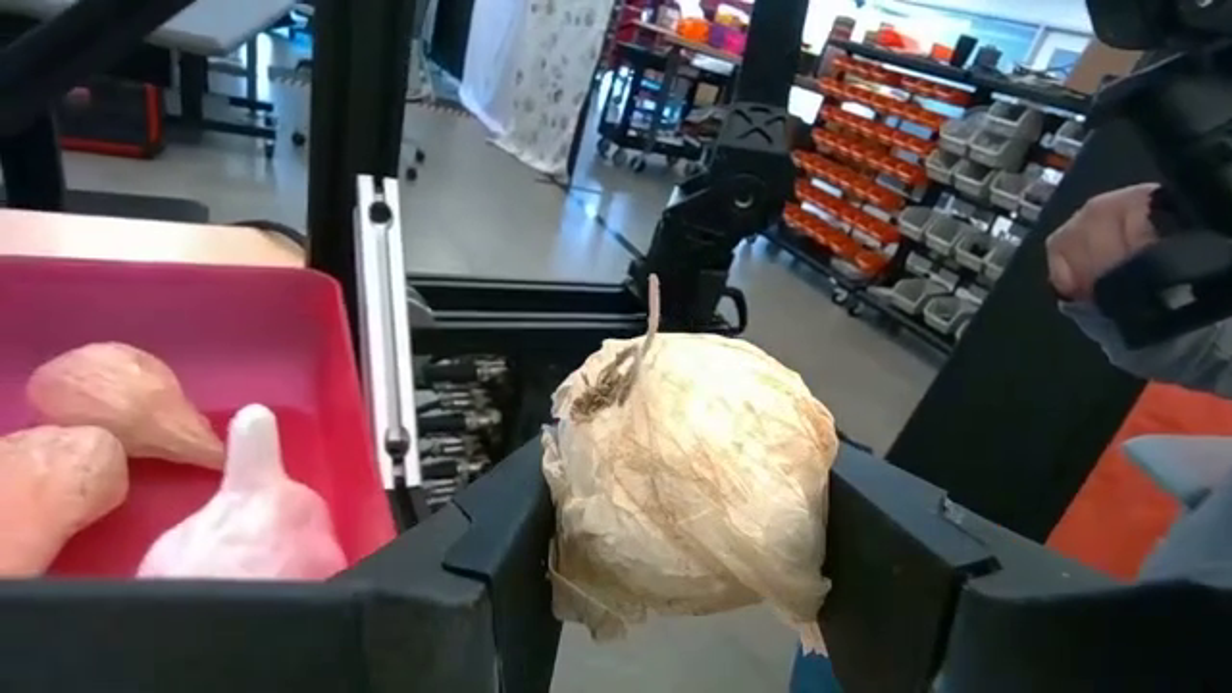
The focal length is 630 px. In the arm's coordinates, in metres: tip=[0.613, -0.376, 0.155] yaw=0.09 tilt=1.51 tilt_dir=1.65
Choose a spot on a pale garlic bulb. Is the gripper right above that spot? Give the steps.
Pale garlic bulb: pixel (695, 480)
Spot straight below the gripper: (678, 461)
Offset right in the image ≈ -0.004 m
Offset up in the image ≈ -0.027 m
Image right, in the arm's axes = (cos(yaw), sin(yaw)) = (cos(0.09), sin(0.09)) = (0.996, 0.090)
Image up, in the arm's axes = (-sin(yaw), cos(yaw)) = (-0.090, 0.996)
Move = offset right × image right + offset up × image up = -0.004 × (0.996, 0.090) + (-0.027) × (-0.090, 0.996) = (-0.002, -0.027) m
New position = tip + move = (0.613, -0.376) + (-0.002, -0.027) = (0.611, -0.403) m
Length of the move = √((-0.002)² + (-0.027)²) = 0.027 m
Lined up (within 0.02 m)? 0.027 ≥ 0.02, so no
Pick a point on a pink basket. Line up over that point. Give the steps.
Pink basket: pixel (193, 330)
Spot straight below the gripper: (678, 461)
Offset right in the image ≈ -0.181 m
Offset up in the image ≈ 0.154 m
Image right, in the arm's axes = (cos(yaw), sin(yaw)) = (cos(0.09), sin(0.09)) = (0.996, 0.090)
Image up, in the arm's axes = (-sin(yaw), cos(yaw)) = (-0.090, 0.996)
Move = offset right × image right + offset up × image up = -0.181 × (0.996, 0.090) + 0.154 × (-0.090, 0.996) = (-0.194, 0.137) m
New position = tip + move = (0.613, -0.376) + (-0.194, 0.137) = (0.419, -0.239) m
Length of the move = √((-0.194)² + 0.137²) = 0.237 m
Lined up to begin with (within 0.02 m)? 0.237 ≥ 0.02, so no
